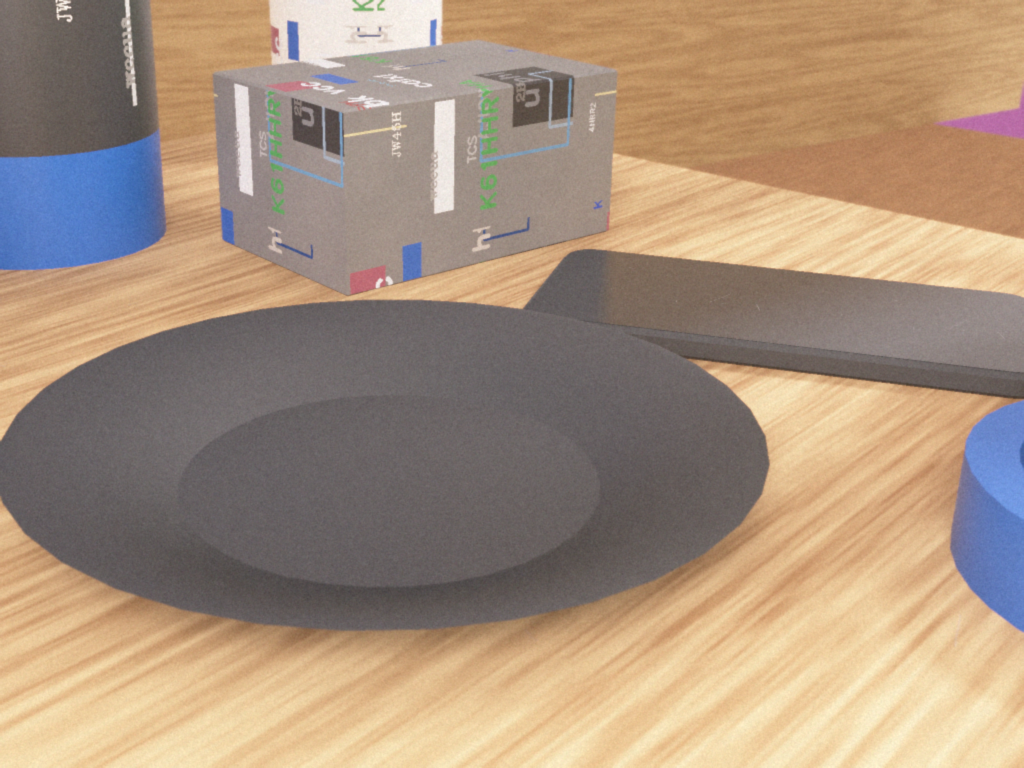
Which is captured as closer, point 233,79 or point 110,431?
point 110,431

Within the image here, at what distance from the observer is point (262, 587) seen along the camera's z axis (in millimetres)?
284

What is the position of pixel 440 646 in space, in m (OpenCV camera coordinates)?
(-0.014, 0.053, 0.286)

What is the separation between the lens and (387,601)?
0.278m

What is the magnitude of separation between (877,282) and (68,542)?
0.972ft

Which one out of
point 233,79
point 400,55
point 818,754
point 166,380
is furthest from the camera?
point 400,55

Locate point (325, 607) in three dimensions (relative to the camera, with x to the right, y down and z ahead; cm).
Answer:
(-3.6, 4.3, 27.1)

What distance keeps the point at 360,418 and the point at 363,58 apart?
20.9cm

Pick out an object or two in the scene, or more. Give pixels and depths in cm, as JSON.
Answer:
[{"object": "box", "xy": [412, 160], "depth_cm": 47.8}]

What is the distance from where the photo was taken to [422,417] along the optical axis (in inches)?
14.91

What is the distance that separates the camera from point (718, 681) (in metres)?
0.277

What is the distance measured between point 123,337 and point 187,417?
84 mm

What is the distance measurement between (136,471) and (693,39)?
408.3 cm

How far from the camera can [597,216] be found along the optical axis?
0.548m

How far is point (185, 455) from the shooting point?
35.2 centimetres

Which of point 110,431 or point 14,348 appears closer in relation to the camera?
point 110,431

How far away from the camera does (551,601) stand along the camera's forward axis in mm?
269

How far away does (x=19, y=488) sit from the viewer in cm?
30.6
